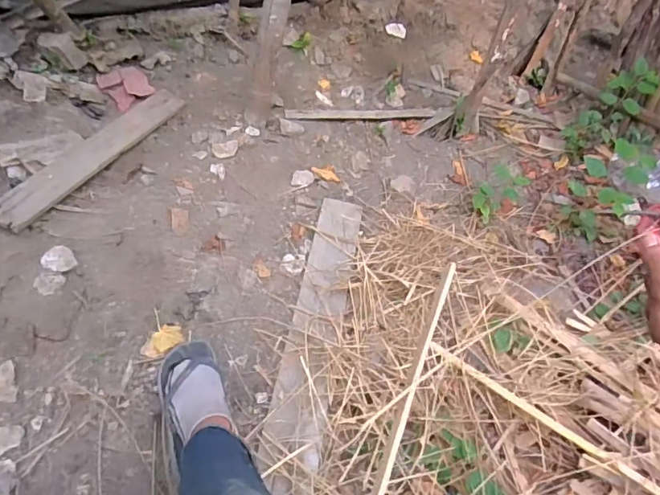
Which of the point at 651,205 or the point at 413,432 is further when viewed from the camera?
the point at 651,205

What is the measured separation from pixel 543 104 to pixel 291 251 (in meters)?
1.16

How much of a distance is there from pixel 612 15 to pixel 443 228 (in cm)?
139.2

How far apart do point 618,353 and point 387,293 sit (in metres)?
0.48

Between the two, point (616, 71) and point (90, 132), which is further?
point (616, 71)

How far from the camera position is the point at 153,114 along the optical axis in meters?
1.33

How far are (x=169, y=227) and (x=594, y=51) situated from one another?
1700 mm

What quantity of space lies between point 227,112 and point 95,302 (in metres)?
0.65

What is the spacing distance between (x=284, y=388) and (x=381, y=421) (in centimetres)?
19.3

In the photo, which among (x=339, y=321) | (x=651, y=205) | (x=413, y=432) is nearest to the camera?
(x=413, y=432)

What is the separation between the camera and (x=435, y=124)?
5.042 feet

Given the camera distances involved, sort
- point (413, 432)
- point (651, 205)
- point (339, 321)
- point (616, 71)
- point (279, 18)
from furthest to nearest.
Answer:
point (616, 71), point (651, 205), point (279, 18), point (339, 321), point (413, 432)

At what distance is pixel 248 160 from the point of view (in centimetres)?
134.2

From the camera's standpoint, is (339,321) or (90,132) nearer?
(339,321)

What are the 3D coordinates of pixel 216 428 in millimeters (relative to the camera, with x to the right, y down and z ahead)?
(-166, 266, 728)

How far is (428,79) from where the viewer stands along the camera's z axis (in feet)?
5.58

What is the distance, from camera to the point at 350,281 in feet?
3.62

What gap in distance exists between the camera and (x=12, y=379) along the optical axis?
89.2 cm

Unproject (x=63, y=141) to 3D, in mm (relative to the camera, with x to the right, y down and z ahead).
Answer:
(-638, -255, 1195)

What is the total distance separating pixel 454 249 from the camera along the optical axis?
1186 mm

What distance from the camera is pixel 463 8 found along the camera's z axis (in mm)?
1845

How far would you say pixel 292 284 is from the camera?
1114 millimetres

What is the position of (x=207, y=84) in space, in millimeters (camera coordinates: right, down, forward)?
(-361, -478, 1456)
